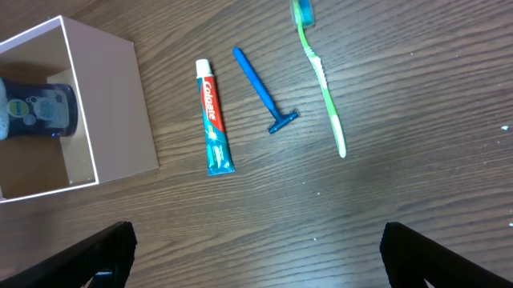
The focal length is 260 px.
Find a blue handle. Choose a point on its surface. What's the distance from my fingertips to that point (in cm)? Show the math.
Where the fingertips would meet: at (253, 238), depth ≈ 9.5 cm
Blue handle: at (241, 59), depth ≈ 31.5 cm
Ahead = object depth − fingertip depth = 31.5 − 9.5 = 22.0 cm
Right of the fingertips ≈ -1.5 cm
Down from the fingertips ≈ -13.6 cm
Total distance = √(ahead² + right² + down²) = √(22.0² + (-1.5)² + (-13.6)²) = 25.9 cm
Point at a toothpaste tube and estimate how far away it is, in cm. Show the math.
Position in the image: (218, 151)
Edges: (202, 59), (221, 173)
Span in pixels = √((221 − 202)² + (173 − 59)²) = 116 px
Real span ≈ 14.5 cm
Distance = focal length × real span / span in pixels = 260 × 14.5 / 116 = 32.5 cm
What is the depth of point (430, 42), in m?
0.27
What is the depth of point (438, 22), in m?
0.26
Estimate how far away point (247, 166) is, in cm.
33.6
